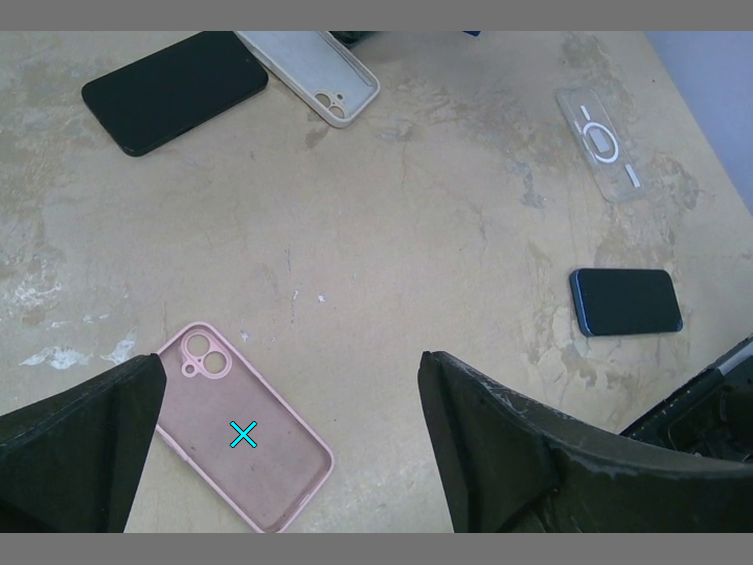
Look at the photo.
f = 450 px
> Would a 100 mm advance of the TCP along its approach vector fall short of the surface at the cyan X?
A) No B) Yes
A
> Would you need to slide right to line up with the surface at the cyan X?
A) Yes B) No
B
